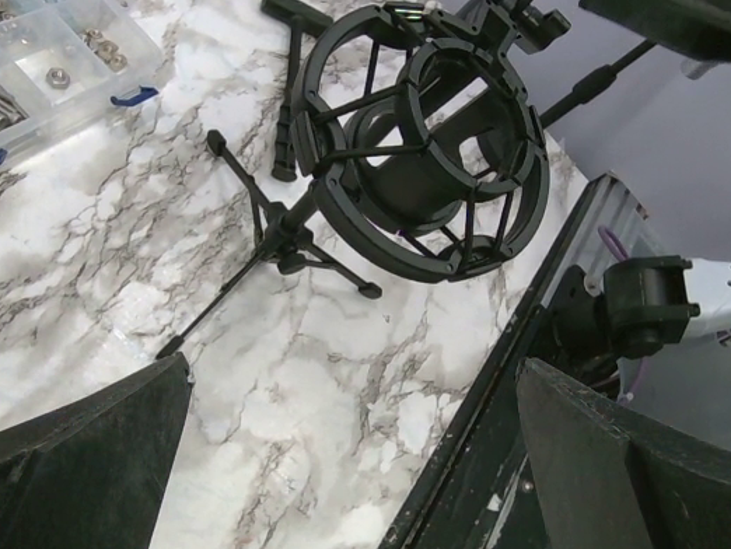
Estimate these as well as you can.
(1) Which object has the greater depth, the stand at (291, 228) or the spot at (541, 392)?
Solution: stand at (291, 228)
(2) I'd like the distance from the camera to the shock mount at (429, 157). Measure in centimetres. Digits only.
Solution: 17.0
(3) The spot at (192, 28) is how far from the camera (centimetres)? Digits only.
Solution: 50.2
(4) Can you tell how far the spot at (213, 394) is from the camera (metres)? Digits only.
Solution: 0.394
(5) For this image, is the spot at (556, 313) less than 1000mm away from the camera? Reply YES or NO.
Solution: YES
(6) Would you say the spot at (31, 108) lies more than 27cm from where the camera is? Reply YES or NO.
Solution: YES
